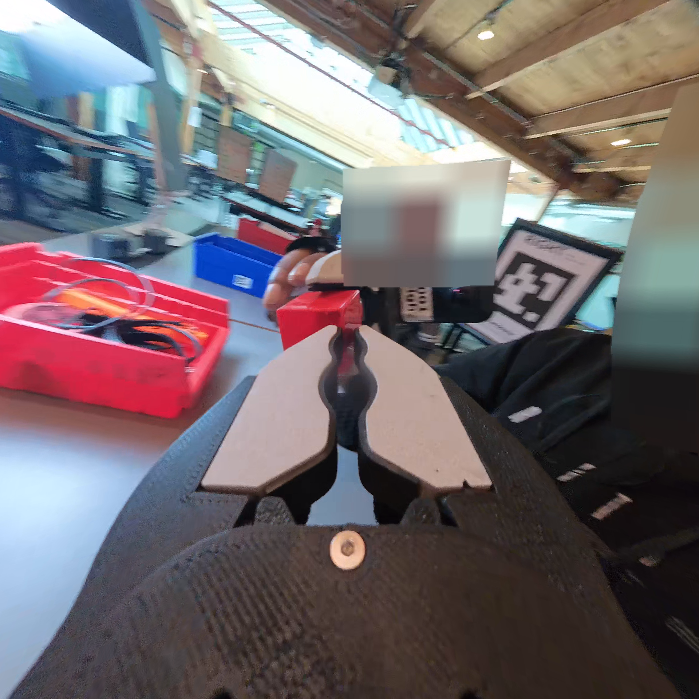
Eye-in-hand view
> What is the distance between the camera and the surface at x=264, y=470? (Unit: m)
0.067m
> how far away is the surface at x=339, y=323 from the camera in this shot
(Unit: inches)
5.1in
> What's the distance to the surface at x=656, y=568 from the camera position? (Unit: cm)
23.4cm
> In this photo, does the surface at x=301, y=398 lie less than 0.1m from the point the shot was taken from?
Yes
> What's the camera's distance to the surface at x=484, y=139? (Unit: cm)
480.8cm
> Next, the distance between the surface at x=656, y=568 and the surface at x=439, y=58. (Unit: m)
5.937m
